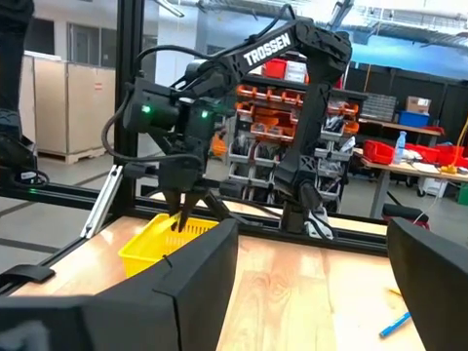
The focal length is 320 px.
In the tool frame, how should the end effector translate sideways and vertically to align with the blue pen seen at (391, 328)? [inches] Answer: It's 5.6 in right and 11.5 in down in the gripper's frame.
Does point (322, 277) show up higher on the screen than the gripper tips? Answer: No.
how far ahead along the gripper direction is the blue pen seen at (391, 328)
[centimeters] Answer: Around 23.6 cm to go.
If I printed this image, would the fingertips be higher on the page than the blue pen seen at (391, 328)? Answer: Yes.
